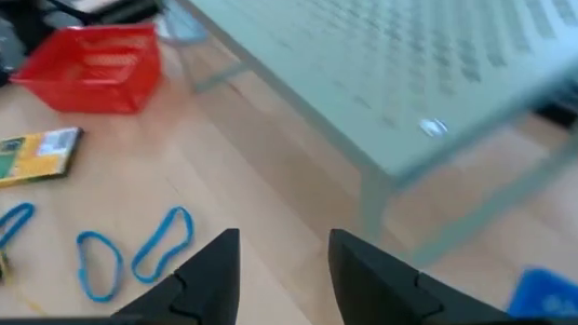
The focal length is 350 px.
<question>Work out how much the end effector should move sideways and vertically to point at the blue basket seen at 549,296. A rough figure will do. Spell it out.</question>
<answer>right: one hundred forty-eight millimetres, then down: sixty-six millimetres</answer>
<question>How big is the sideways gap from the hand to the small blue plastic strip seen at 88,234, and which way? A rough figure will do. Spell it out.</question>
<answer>left: one hundred sixty-five millimetres</answer>
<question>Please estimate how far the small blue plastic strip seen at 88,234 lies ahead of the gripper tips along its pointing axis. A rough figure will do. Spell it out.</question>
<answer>one hundred eighty-nine millimetres</answer>
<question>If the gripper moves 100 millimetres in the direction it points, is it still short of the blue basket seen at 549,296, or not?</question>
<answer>no</answer>
